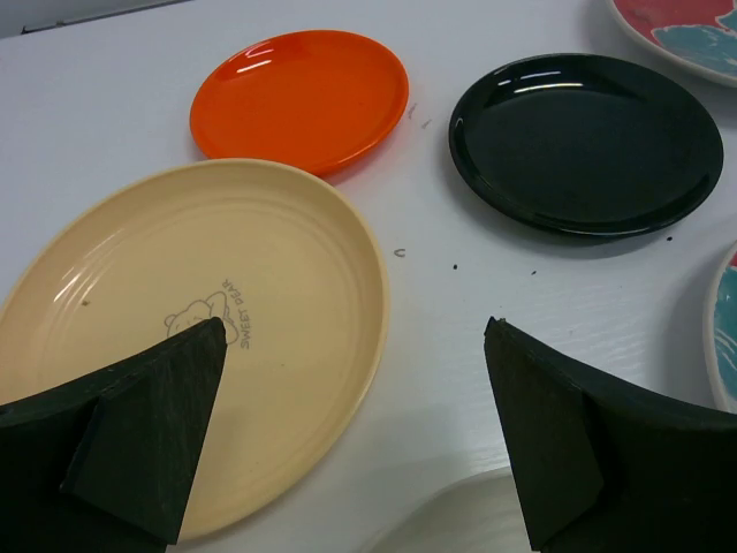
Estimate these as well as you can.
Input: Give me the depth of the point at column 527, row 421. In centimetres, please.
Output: 11.0 cm.
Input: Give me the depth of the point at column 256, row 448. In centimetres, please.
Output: 20.4 cm.
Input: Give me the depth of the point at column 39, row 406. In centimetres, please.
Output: 8.1 cm.
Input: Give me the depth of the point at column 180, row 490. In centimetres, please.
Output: 11.8 cm.
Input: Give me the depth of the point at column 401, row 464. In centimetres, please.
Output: 19.5 cm.
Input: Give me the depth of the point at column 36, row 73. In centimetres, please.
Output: 39.5 cm.
